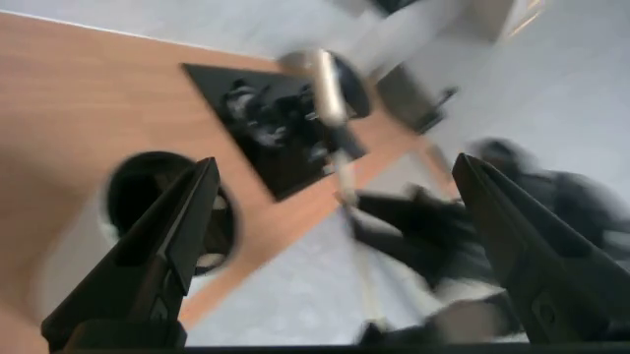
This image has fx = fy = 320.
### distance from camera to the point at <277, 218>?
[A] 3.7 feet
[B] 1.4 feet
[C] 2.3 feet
C

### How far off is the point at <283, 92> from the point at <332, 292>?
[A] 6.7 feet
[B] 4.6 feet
B

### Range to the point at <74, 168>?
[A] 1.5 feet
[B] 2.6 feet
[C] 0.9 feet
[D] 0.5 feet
A

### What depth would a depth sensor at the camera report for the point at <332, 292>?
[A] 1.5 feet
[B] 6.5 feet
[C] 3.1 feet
B

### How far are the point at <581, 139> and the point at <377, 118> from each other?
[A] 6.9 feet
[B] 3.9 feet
B

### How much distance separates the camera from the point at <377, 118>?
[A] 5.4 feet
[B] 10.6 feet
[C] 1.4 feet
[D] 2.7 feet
A

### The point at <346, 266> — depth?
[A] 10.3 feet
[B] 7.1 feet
B

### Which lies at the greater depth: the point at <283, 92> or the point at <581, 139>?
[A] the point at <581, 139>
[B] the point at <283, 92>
A

